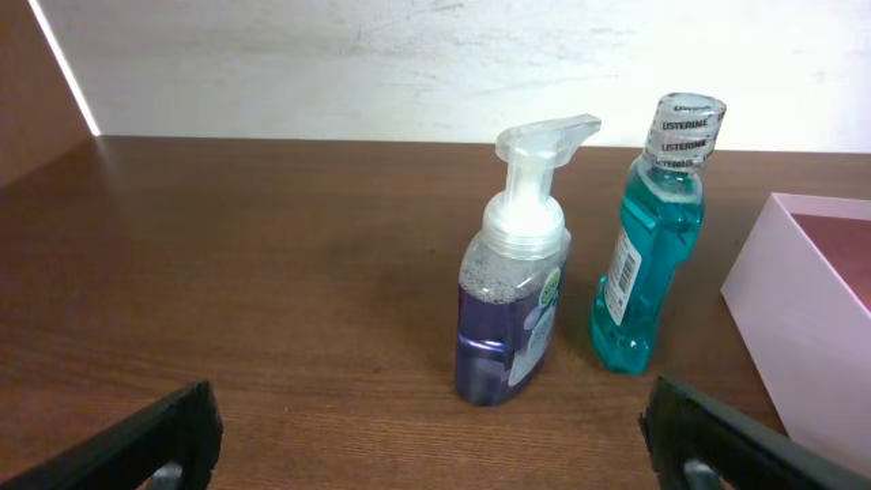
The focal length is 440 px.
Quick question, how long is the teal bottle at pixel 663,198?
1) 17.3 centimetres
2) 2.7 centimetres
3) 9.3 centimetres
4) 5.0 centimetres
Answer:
1) 17.3 centimetres
